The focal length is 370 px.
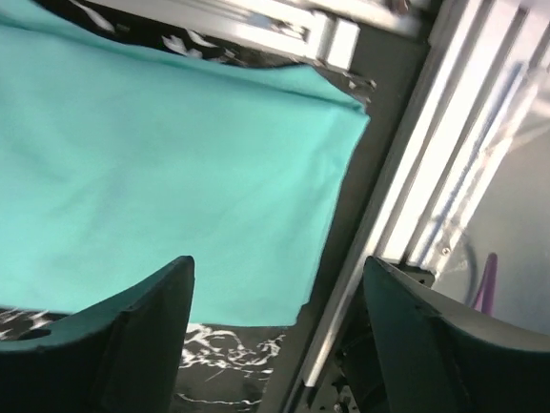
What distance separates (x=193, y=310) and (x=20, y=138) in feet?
0.55

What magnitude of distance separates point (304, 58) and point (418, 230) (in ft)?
0.59

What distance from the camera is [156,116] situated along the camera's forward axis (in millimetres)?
242

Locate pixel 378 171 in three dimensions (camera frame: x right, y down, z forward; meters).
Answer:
(0.084, -0.028, 0.300)

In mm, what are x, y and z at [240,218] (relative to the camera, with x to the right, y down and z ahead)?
(-25, 9, 273)

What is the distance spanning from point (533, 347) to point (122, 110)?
0.24 meters

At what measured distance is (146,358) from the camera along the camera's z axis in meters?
0.10

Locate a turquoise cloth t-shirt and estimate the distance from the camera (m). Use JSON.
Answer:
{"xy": [145, 175], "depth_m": 0.258}

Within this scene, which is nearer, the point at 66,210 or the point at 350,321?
the point at 66,210

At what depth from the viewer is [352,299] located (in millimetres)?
343

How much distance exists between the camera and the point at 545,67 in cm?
27.8

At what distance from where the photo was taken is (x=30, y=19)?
0.21 meters

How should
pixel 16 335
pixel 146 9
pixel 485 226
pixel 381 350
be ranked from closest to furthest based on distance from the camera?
pixel 381 350, pixel 146 9, pixel 16 335, pixel 485 226

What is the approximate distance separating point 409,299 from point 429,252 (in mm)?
265

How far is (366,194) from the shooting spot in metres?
0.31

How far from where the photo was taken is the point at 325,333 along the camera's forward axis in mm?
359

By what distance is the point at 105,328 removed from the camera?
80mm

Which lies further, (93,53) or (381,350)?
(93,53)
